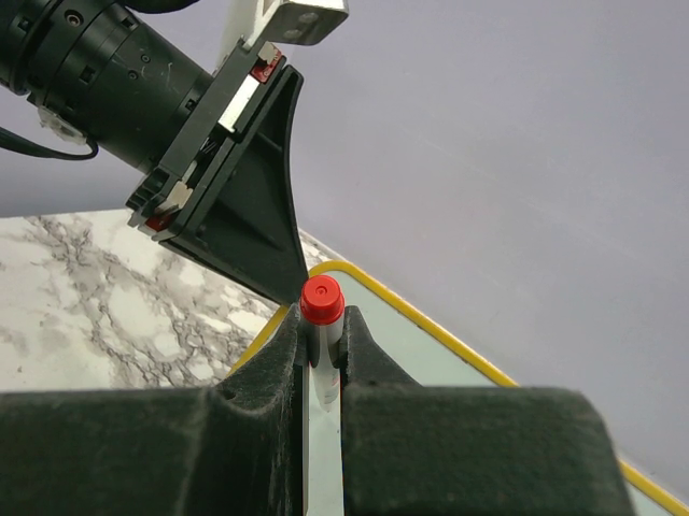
The front-to-back separation from point [90, 84] back to point [526, 258] is 435 millimeters.
The segment joining point [548, 215] and point [526, 258] has a length of 67 millimeters.
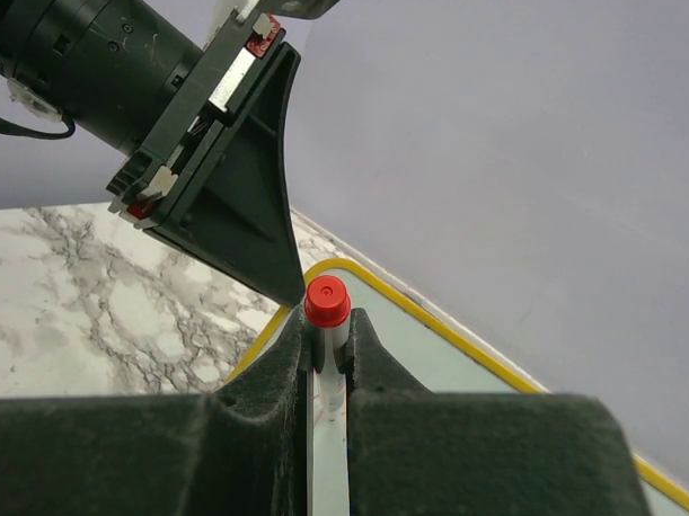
The front-to-back separation from point [655, 309] back to point [453, 24] is 79 millimeters.
The segment joining point [430, 186] and point [271, 81] has a length of 487 millimeters.
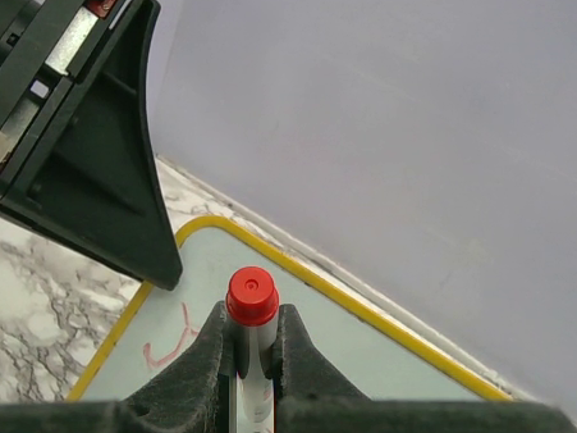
The front-to-back separation from point [92, 217] back to point [484, 86] is 370 millimeters.
The segment joining point [92, 217] and point [210, 195] has a length of 535 millimeters.
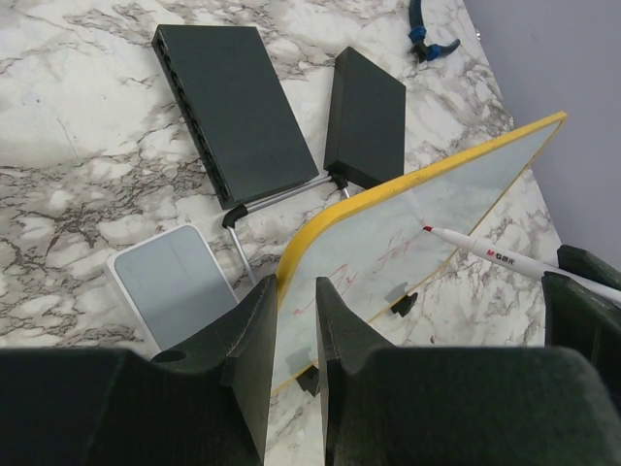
The segment joining point [176, 286] and point [481, 43] has a length of 767 millimeters.
